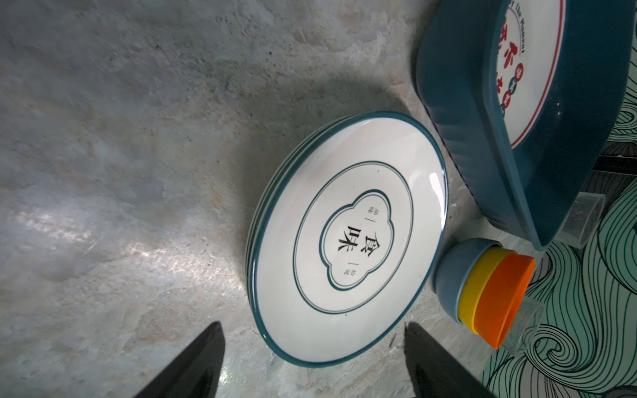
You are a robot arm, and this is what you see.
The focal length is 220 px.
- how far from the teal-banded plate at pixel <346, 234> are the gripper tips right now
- 103 millimetres.
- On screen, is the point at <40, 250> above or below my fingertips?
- Above.
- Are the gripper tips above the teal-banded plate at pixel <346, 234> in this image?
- No.
